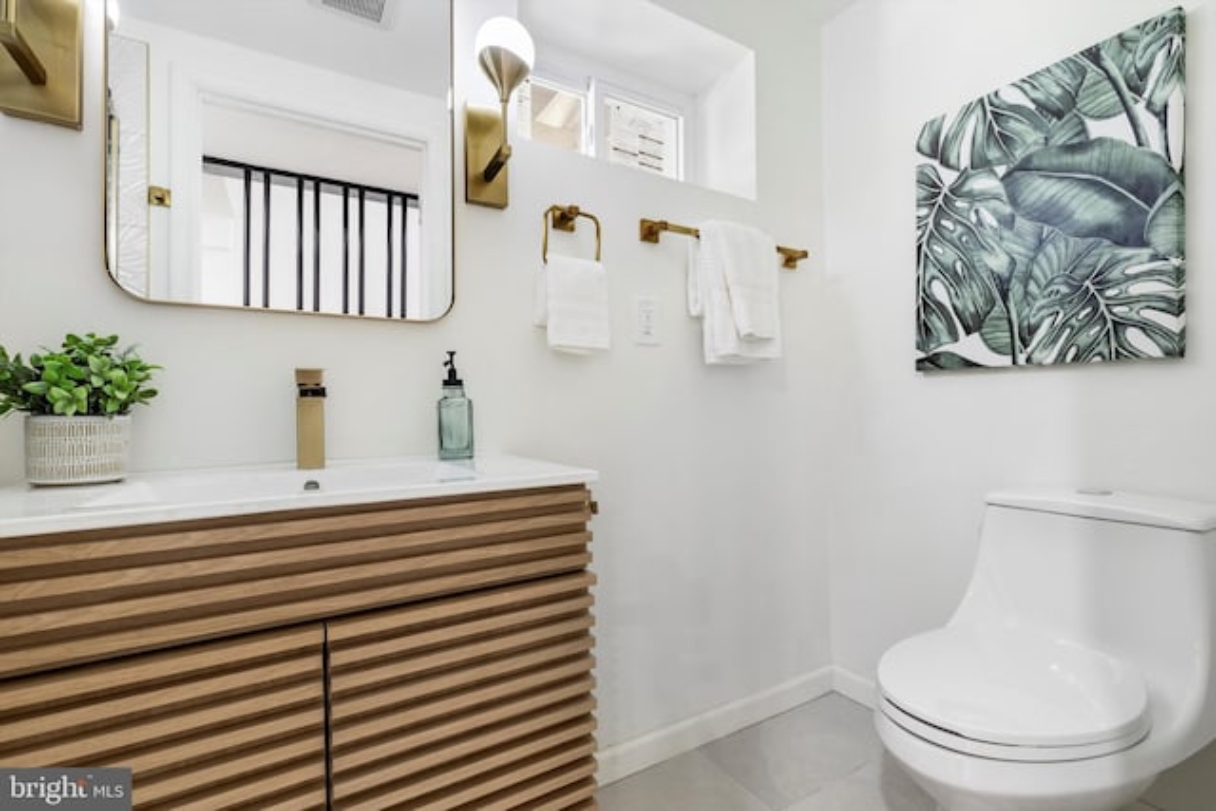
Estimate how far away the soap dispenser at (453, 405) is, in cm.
128.6
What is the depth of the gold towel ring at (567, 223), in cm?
148.1
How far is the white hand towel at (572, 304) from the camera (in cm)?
142.1
